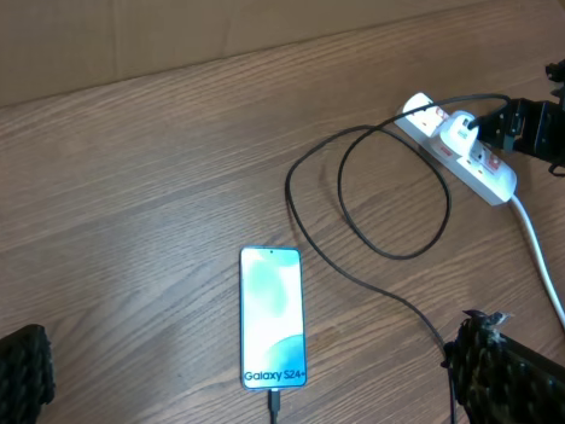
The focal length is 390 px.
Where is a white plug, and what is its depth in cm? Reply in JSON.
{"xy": [440, 132], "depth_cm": 54.5}
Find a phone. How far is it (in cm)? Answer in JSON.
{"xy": [273, 359], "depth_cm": 44.3}
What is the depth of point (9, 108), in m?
0.458
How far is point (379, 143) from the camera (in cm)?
57.4
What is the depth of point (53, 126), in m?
0.465
